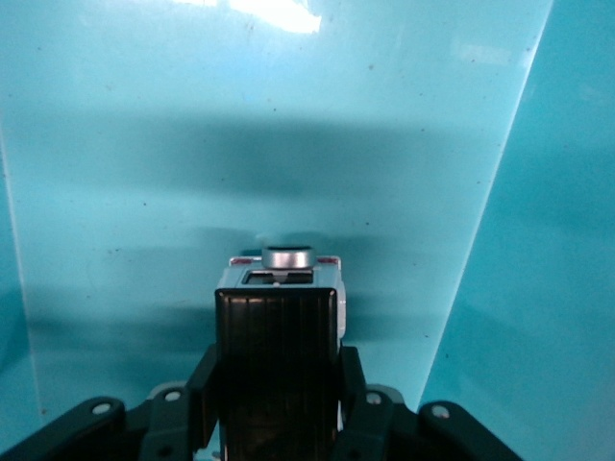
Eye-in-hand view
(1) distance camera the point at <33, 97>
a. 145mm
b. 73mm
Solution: a
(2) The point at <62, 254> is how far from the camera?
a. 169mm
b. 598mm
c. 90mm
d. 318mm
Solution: a
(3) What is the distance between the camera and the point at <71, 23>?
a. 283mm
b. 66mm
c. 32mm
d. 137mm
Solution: d
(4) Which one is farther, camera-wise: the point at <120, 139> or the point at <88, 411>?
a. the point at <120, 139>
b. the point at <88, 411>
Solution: a
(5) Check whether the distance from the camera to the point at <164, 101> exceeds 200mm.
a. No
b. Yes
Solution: a
